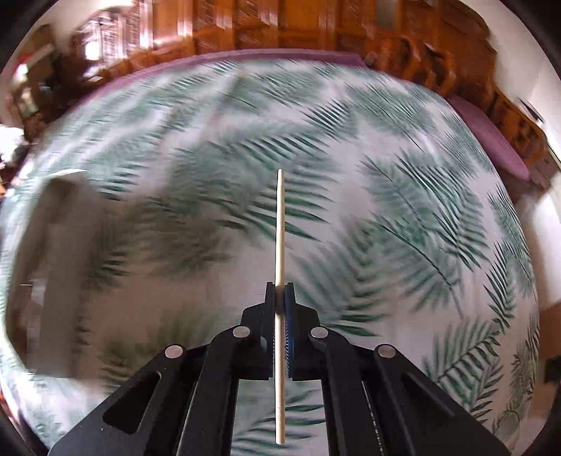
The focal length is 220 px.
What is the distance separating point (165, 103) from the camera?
0.287 metres

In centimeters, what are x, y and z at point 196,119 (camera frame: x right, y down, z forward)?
(-11.3, -16.0, 24.9)

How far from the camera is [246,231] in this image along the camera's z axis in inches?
6.71

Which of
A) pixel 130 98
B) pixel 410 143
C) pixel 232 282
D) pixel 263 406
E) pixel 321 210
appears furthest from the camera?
pixel 130 98

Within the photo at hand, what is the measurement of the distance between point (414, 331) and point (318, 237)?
10.9cm

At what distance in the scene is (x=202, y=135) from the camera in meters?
0.230

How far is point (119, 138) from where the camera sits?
249 mm

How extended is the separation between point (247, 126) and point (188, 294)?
19.9 centimetres

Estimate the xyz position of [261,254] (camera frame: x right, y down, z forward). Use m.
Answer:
(-0.014, 0.013, 0.161)

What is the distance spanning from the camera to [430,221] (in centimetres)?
17.6

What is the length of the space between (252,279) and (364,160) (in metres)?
0.168

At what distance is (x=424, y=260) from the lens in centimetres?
15.8

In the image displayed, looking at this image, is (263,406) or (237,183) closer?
(263,406)

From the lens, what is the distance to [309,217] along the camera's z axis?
0.176m

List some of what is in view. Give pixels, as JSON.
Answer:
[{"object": "pale wooden chopstick", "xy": [279, 228]}, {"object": "tray", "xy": [52, 218]}]

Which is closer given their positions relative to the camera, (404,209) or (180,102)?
(404,209)

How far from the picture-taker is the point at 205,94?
0.948 feet

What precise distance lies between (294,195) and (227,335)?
0.454 ft
